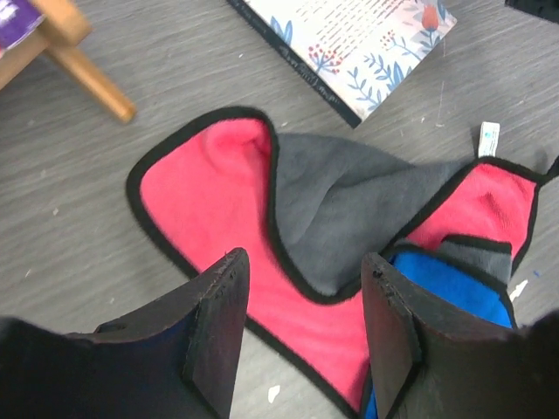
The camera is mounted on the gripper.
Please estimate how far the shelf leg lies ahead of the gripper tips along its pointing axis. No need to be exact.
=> 0.12 metres
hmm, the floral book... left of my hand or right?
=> right
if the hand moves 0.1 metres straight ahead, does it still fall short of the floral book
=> yes
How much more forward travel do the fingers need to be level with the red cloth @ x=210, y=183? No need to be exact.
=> 0.11 metres
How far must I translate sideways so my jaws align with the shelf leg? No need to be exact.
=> left 0.13 metres
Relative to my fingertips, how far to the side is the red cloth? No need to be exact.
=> left 0.07 metres
